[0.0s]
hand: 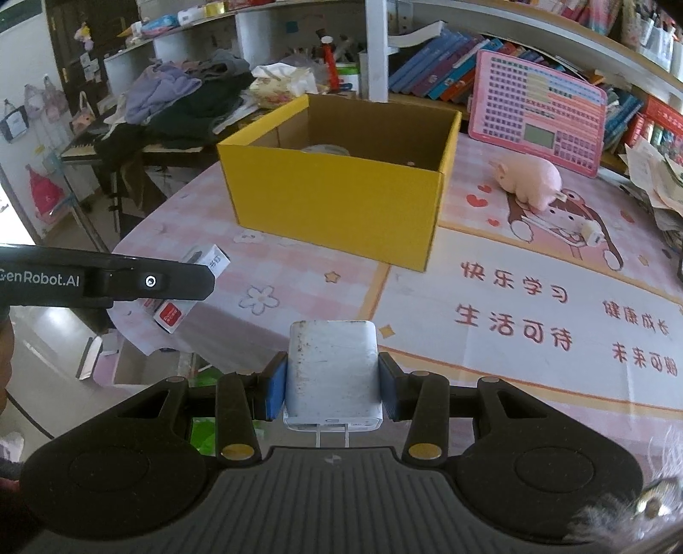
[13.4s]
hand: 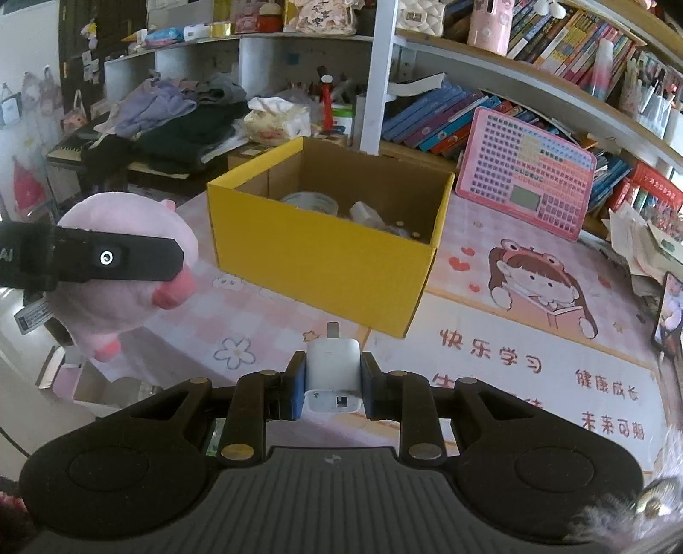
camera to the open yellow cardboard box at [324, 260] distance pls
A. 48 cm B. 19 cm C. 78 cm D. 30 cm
D.
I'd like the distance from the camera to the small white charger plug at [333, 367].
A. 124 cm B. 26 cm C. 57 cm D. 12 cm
D.
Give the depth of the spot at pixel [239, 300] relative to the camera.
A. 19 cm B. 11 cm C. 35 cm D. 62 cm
C.
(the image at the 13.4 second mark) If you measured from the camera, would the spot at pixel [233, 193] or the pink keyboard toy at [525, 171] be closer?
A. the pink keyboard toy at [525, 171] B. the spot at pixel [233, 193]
B.
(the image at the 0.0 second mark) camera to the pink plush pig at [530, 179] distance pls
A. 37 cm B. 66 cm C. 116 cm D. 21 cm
A.
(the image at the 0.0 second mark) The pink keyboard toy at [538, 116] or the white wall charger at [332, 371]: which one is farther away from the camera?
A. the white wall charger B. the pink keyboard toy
B.
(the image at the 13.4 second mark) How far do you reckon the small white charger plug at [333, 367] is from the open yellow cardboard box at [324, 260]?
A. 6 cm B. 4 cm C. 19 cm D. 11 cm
C.
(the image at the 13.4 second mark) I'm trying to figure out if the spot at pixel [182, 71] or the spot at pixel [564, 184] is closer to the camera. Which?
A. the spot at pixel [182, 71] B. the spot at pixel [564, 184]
B.
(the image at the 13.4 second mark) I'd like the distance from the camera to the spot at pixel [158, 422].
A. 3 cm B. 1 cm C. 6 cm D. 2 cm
C.
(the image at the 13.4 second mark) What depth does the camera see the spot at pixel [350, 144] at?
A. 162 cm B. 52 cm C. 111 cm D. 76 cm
D.
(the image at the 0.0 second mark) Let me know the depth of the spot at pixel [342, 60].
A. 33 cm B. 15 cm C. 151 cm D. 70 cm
D.
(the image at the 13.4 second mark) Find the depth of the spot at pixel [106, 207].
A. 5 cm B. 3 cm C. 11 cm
C.
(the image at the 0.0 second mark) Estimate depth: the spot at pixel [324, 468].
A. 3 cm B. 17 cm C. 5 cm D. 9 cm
C.
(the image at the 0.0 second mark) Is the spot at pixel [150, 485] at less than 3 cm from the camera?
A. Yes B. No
B.
